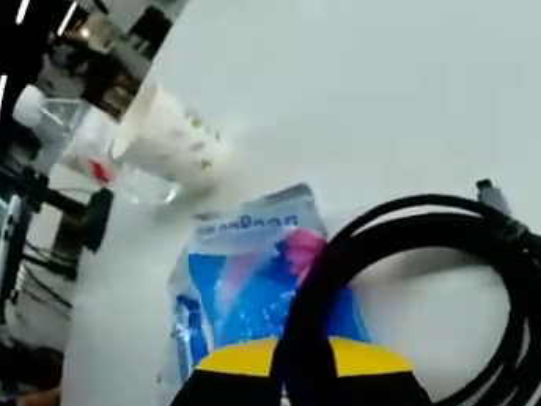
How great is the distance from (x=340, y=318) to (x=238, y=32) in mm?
385

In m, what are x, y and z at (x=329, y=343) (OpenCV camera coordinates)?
(0.019, 0.046, 0.101)

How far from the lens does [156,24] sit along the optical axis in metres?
2.610

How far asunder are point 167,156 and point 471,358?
22.2cm

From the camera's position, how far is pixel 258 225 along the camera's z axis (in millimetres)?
171

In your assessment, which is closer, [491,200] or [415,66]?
[491,200]

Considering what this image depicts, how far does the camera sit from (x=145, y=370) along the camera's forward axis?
246 millimetres

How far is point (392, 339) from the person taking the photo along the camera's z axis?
126mm

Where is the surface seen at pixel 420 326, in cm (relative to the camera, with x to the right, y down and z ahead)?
(6.0, 5.1, 11.9)

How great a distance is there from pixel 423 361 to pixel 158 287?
229mm

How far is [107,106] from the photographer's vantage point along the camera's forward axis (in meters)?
3.739

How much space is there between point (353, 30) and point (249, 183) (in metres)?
0.143

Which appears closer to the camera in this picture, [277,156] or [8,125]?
[277,156]

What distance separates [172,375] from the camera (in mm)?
217

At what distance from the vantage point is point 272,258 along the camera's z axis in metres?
0.161

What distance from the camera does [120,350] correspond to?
291 mm

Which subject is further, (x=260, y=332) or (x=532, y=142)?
(x=260, y=332)

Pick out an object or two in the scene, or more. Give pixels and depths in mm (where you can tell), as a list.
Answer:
- blue packet (246, 274): 161 mm
- black cable (513, 306)
- paper cup (176, 139): 234 mm
